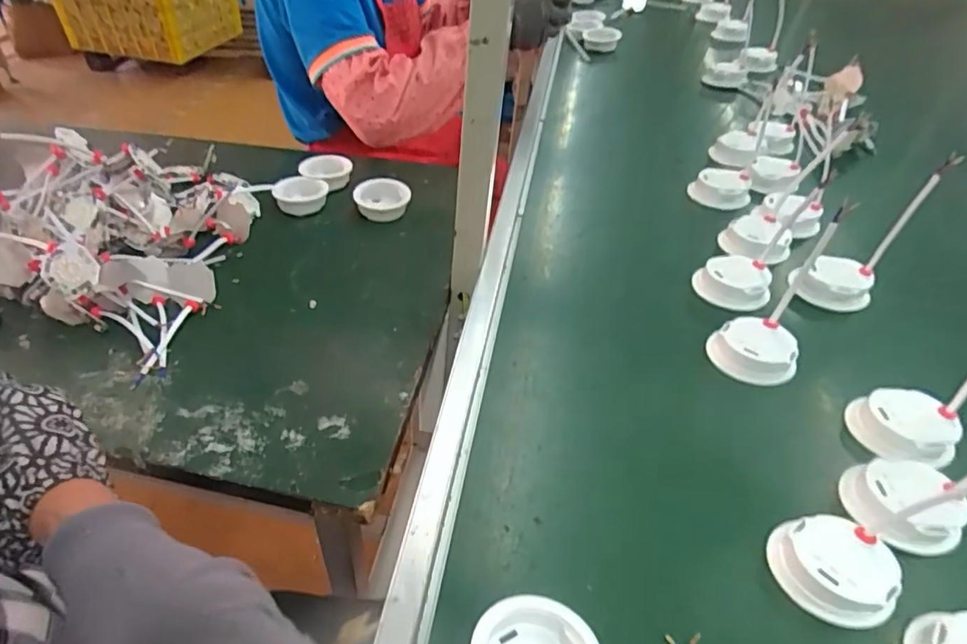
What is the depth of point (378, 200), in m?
0.72
